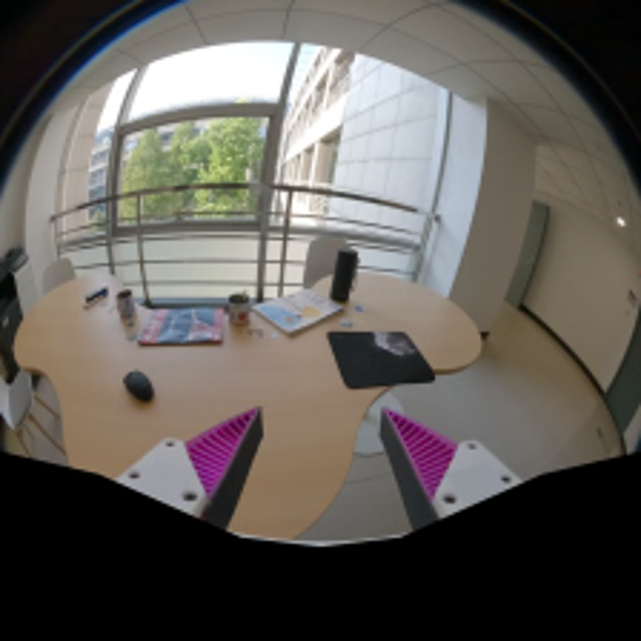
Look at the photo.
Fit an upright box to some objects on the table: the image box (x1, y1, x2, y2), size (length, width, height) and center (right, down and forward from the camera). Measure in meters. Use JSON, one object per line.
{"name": "black computer mouse", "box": [123, 369, 155, 401], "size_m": [0.102, 0.046, 0.036], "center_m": [-0.430, 0.160, 0.457]}

